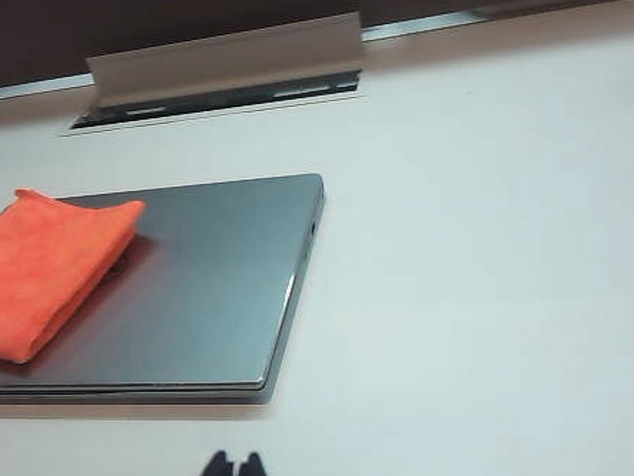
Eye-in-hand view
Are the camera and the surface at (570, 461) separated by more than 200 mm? yes
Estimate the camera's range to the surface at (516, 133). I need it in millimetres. 577 mm
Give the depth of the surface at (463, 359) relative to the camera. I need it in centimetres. 39.0 cm
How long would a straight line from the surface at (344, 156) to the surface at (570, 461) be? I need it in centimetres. 35.8 cm
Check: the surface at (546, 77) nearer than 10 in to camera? no
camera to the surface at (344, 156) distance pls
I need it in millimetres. 614 mm
